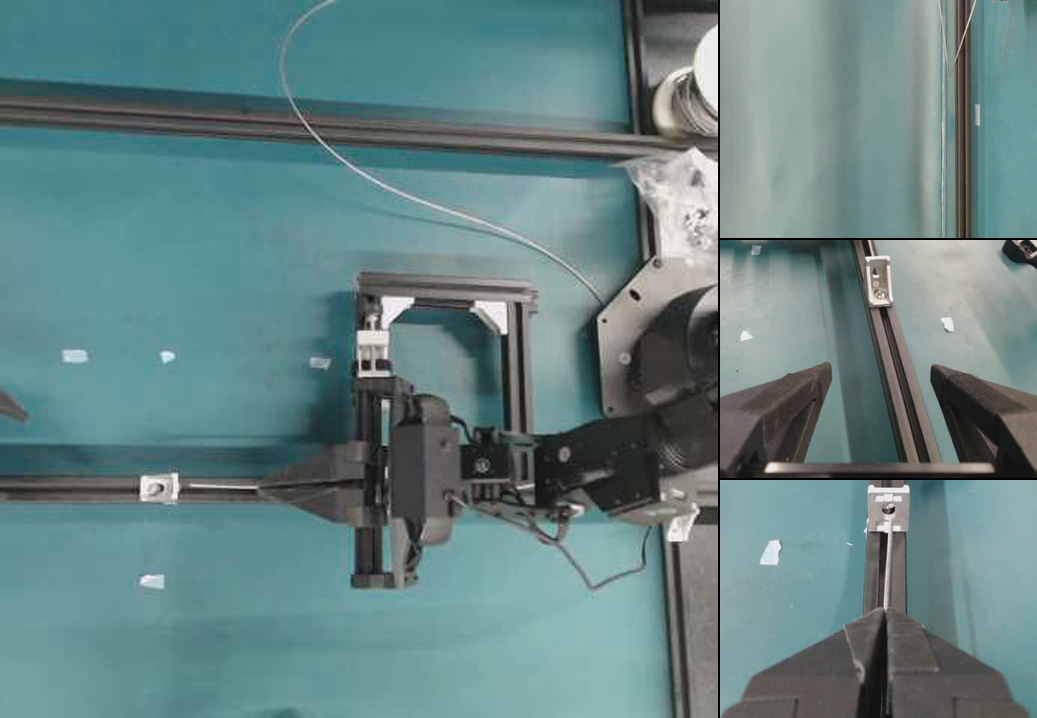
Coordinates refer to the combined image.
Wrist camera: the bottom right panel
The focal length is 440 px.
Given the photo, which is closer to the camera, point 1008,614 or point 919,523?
point 1008,614

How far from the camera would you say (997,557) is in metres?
0.26

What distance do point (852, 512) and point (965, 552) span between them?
7.5 centimetres

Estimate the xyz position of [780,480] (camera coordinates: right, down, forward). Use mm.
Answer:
(-64, -78, 295)

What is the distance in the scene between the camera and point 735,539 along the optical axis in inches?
10.53

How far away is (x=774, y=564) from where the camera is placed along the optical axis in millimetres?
257

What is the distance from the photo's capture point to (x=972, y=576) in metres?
0.25

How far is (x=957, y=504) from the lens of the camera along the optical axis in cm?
28.1

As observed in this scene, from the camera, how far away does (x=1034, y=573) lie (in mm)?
250

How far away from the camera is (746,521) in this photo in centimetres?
27.5

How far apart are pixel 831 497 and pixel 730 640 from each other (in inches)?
4.43

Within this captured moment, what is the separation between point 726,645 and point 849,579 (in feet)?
0.24

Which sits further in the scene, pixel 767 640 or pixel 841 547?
pixel 841 547

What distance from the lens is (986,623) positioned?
0.764 ft

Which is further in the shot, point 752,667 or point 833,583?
point 833,583

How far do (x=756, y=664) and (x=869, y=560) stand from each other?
7.7cm

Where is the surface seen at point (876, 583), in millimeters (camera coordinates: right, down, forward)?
(-1, -7, 203)
